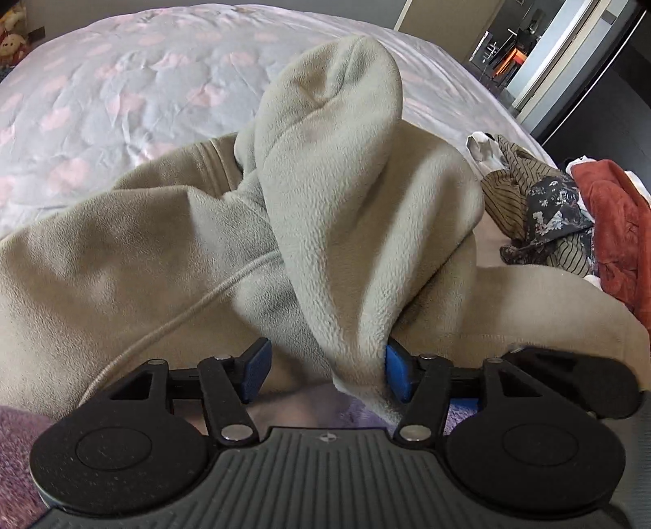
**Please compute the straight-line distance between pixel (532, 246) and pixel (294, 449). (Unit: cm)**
approximately 49.6 centimetres

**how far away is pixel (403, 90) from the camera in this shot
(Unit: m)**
approximately 0.617 metres

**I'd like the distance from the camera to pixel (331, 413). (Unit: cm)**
approximately 26.0 centimetres

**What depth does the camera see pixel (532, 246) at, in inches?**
approximately 16.2 inches

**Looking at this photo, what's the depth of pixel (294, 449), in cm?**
approximately 5.7 centimetres

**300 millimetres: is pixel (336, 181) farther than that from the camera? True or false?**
false

